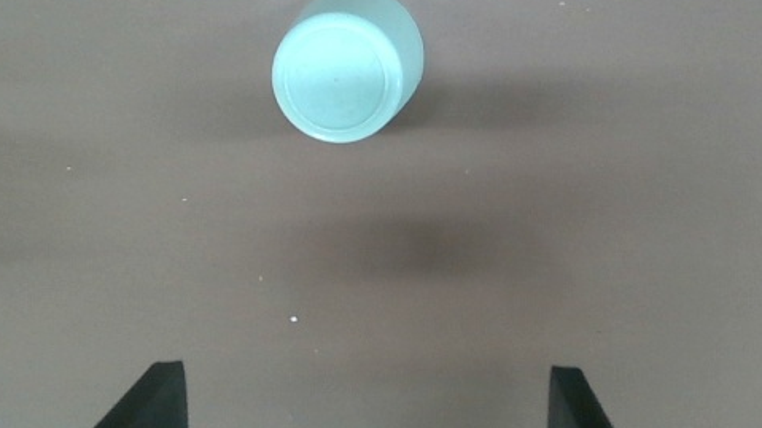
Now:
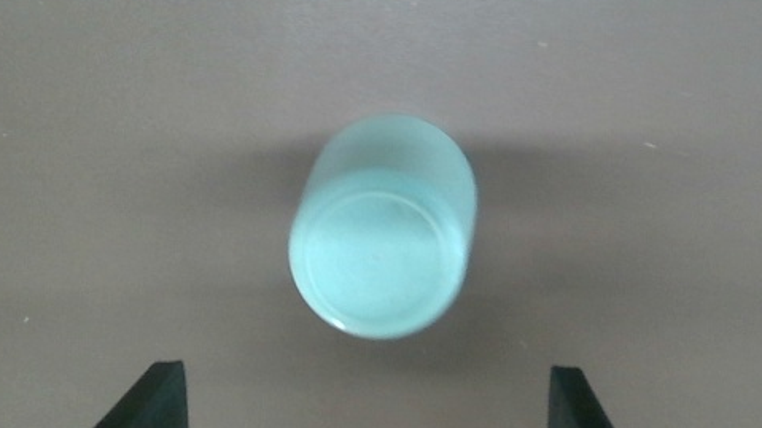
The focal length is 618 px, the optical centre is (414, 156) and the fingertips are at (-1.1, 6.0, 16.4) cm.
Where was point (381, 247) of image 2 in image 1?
[341, 73]
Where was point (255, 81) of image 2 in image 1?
out of view
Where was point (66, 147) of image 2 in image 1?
[86, 24]
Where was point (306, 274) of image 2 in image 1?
[285, 94]
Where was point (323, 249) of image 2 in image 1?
[297, 74]
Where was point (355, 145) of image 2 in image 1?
[322, 1]
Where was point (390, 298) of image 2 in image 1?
[349, 111]
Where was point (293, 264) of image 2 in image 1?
[275, 86]
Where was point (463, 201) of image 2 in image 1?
[406, 43]
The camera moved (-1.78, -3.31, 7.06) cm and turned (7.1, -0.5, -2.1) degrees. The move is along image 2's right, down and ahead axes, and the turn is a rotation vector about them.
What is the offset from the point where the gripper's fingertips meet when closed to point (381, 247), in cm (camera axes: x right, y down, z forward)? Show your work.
Same point in image 1: (341, 73)
Lens distortion: small
With the camera's turn undone = (341, 73) rotated by (-7.1, 0.5, 2.1) degrees = (349, 148)
Parallax in y = 148 - 247 = -99 px
Pixels from centre = 148 - 156 = -8 px
Depth = (focal length * move down - pixels from centre * move ahead) / parallax = (618 * (-3.31) - (-8) * 7.06) / (-99) = (-2045.58 - (-56.48)) / (-99) = -1989.1 / (-99) = 20.1 cm
Right of the camera = (x - centre x) * depth / focal length = (381 - 414) * 20.1 / 618 = -1.1 cm
Down from the camera = (y - centre y) * depth / focal length = (247 - 156) * 20.1 / 618 = 3.0 cm
From the fingertips = (right, down, depth) - fingertips = (-1.1, 3.0, 20.1) - (-1.1, 6.0, 16.4) = (0.0, -3.0, 3.7) cm
Between the fingers? no
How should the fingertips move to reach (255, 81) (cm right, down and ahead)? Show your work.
Same point in image 1: out of view, so can't triangulate
Depth ~ 26.9 cm
Right of the camera = (x - centre x) * depth / focal length = (255 - 414) * 26.9 / 618 = -6.9 cm
Down from the camera = (y - centre y) * depth / focal length = (81 - 156) * 26.9 / 618 = -3.3 cm
From the fingertips = (right, down, depth) - fingertips = (-6.9, -3.3, 26.9) - (-1.1, 6.0, 16.4) = (-5.8, -9.3, 10.5) cm
Between the fingers? no
